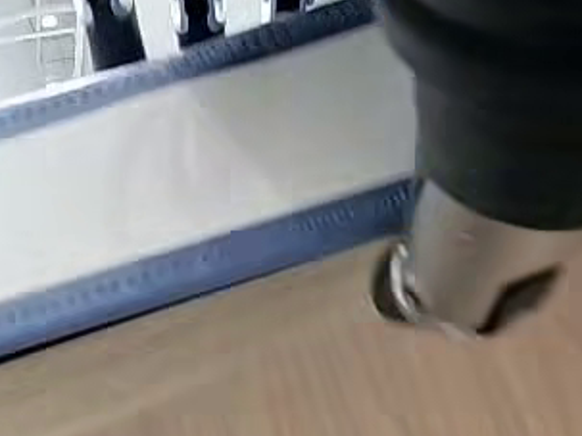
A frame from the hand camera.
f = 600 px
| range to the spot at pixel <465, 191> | 7.2 cm |
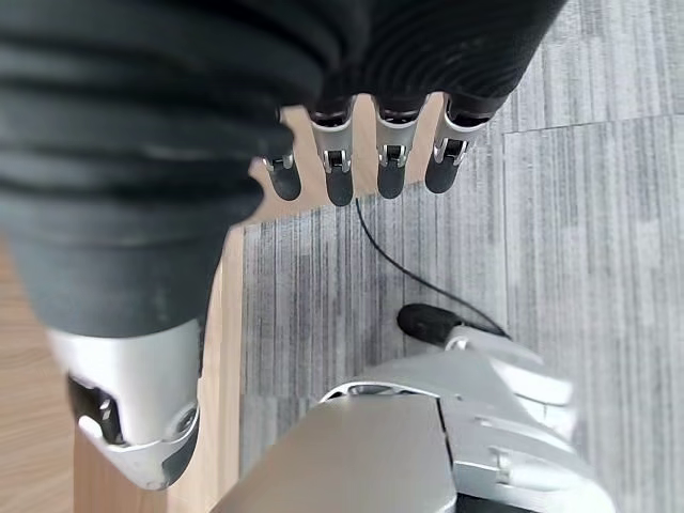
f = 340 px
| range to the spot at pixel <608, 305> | 53.6 cm |
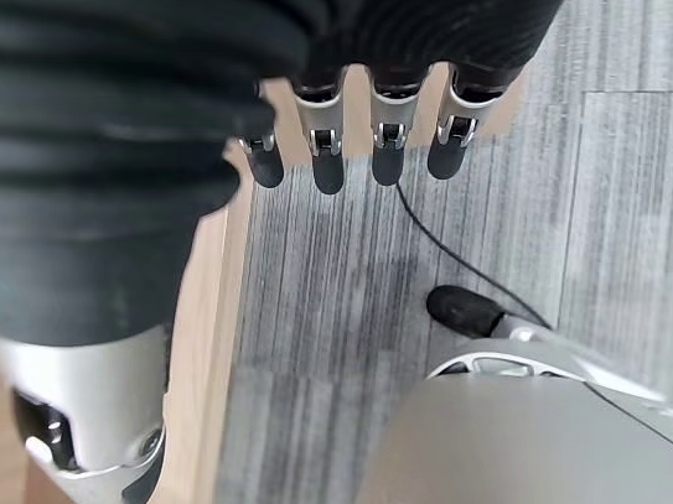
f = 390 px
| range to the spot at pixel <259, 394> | 67.0 cm |
